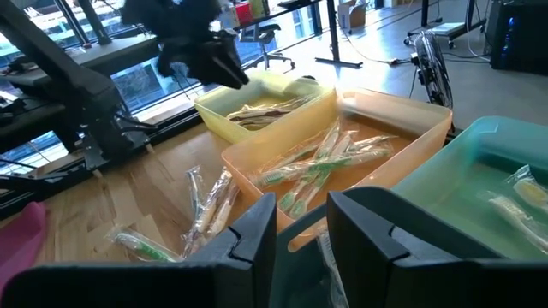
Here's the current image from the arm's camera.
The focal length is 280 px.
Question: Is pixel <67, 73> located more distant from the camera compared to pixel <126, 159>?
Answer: No

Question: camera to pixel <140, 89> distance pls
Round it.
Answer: 330 cm

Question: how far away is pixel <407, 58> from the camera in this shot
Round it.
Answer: 287 cm

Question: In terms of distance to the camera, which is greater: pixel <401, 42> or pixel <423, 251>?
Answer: Pixel <401, 42>

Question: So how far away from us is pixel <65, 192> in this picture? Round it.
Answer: 52 cm

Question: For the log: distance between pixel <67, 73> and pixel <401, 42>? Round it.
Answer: 363 cm

